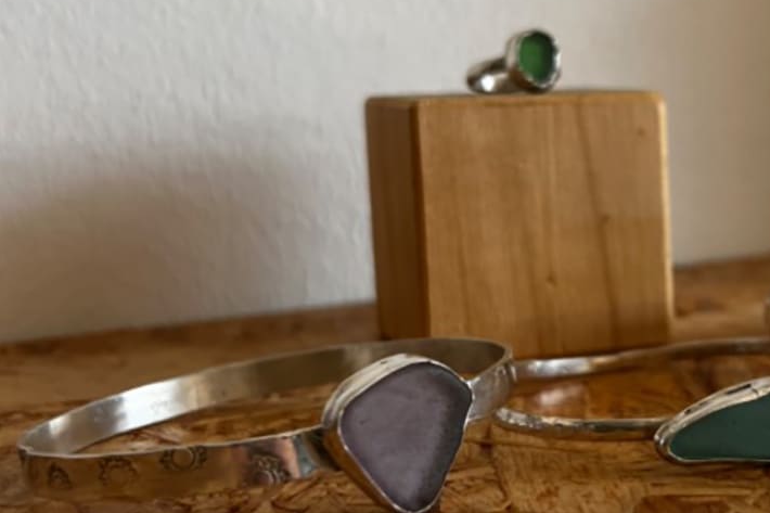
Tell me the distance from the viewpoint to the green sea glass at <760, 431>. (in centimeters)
I'd say 26.3 cm.
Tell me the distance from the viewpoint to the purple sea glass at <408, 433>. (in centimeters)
I'd say 25.1 cm.
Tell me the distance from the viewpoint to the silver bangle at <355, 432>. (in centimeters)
I'd say 24.7 cm.
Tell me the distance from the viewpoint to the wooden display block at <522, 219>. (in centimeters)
I'd say 34.4 cm.
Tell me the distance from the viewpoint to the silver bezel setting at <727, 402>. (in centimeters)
I'd say 26.2 cm.
